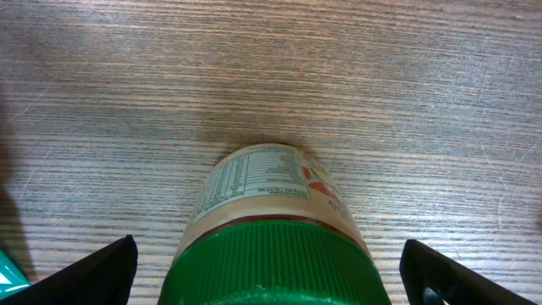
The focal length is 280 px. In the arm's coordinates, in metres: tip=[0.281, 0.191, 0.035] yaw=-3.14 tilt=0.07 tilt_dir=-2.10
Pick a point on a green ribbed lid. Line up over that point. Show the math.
Green ribbed lid: at (275, 263)
Where the gripper would land: (265, 187)
Error right in the image: about 0.001 m
Error up in the image: about 0.023 m, ignoring height (the point only appears below the landing spot because of the viewpoint)
Image right, in the arm's axes = (cos(yaw), sin(yaw)) = (cos(-3.14), sin(-3.14)) = (-1.000, -0.002)
Image up, in the arm's axes = (-sin(yaw), cos(yaw)) = (0.002, -1.000)
Move = error right * image right + error up * image up = 0.001 * (-1.000, -0.002) + 0.023 * (0.002, -1.000) = (-0.001, -0.023) m
Target = tip + move = (0.281, 0.191) + (-0.001, -0.023) = (0.280, 0.168) m
Distance to move = sqrt((-0.001)^2 + (-0.023)^2) = 0.023 m
Lined up to begin with (within 0.02 m)? 0.023 >= 0.02, so no
